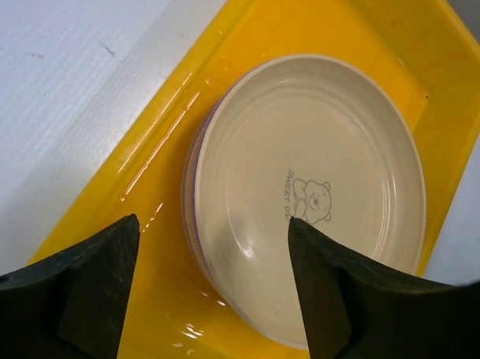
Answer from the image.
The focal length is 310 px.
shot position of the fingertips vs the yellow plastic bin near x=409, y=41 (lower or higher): lower
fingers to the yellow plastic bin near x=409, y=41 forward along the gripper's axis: 22cm
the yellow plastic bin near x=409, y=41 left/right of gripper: right
